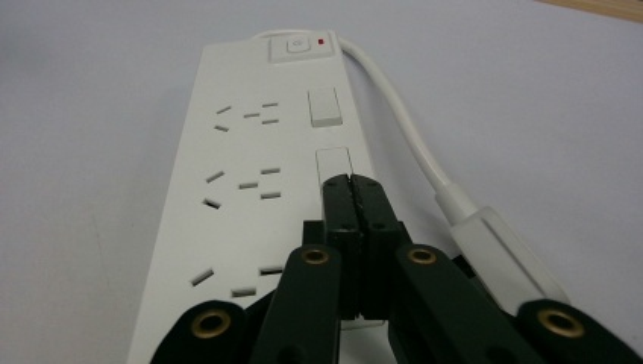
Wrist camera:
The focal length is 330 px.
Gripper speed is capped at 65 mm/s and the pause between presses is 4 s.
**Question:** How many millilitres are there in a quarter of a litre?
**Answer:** A quarter of a litre is 250 millilitres.

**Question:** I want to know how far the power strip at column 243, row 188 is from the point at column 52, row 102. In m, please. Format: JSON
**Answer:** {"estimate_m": 0.186}

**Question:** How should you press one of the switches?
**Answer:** Gently, with closed fingertips

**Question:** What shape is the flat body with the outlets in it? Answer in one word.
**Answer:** Rectangular

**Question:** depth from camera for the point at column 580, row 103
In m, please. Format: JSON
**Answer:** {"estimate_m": 0.185}

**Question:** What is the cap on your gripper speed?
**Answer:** 65 mm/s

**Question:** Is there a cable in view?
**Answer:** Yes, a white cable runs beside the power strip.

